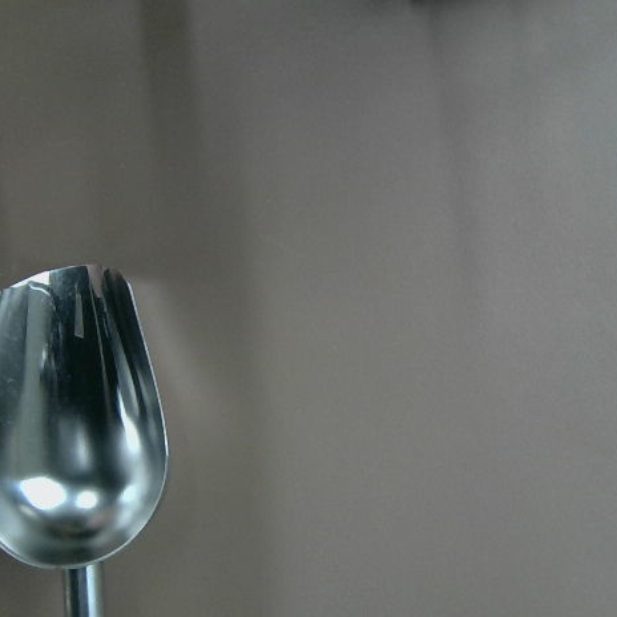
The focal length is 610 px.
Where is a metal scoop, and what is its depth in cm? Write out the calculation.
Position in the image: (68, 462)
Endpoints: (57, 566), (90, 266)
Size in the image = √((90 − 57)² + (566 − 266)²) = 302 px
True size ≈ 14.6 cm
Distance from the camera = focal length × true size ÷ size in the image = 610 × 14.6 ÷ 302 = 29.5 cm
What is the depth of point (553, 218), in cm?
32.1
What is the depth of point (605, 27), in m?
0.315
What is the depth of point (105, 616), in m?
0.315
